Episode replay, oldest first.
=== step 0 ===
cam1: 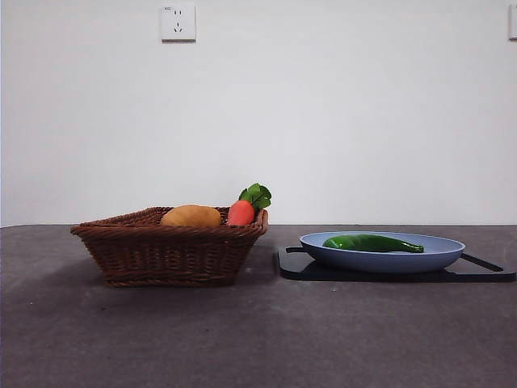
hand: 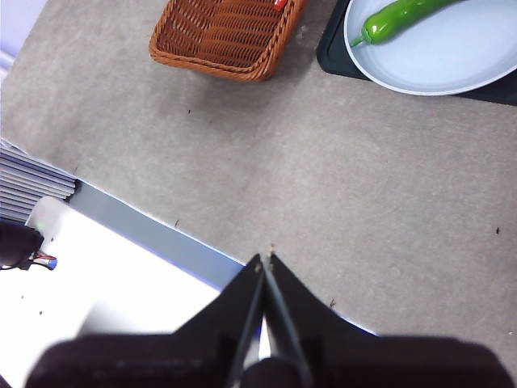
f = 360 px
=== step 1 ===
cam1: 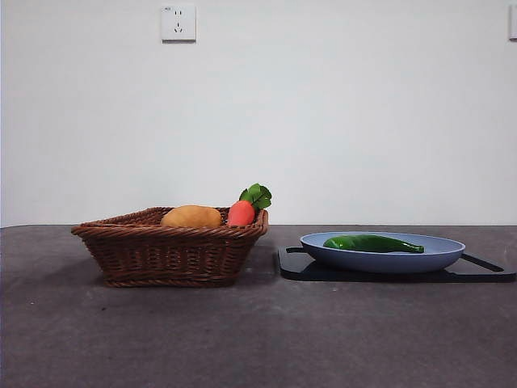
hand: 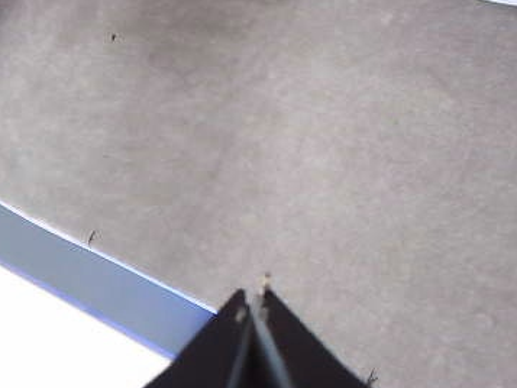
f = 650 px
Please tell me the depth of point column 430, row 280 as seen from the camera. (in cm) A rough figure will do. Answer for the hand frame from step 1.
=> About 36 cm.
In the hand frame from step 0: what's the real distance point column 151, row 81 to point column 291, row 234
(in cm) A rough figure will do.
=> ~33 cm
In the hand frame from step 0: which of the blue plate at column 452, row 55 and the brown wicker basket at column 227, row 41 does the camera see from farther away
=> The brown wicker basket, it's more distant.
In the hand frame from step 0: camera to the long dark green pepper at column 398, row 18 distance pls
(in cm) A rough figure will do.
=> The camera is 38 cm from the long dark green pepper at column 398, row 18.
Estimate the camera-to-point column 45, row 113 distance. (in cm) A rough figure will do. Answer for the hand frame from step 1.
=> Around 51 cm.
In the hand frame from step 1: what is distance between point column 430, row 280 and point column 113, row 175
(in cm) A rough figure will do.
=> The distance is about 23 cm.
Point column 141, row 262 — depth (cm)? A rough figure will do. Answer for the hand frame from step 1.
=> Looks like 44 cm.
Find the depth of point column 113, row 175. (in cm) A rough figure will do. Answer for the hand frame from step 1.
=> 47 cm.
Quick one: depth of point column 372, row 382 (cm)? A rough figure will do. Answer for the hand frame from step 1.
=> Roughly 36 cm from the viewpoint.
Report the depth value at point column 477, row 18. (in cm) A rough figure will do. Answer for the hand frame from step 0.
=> Point column 477, row 18 sits about 37 cm away.
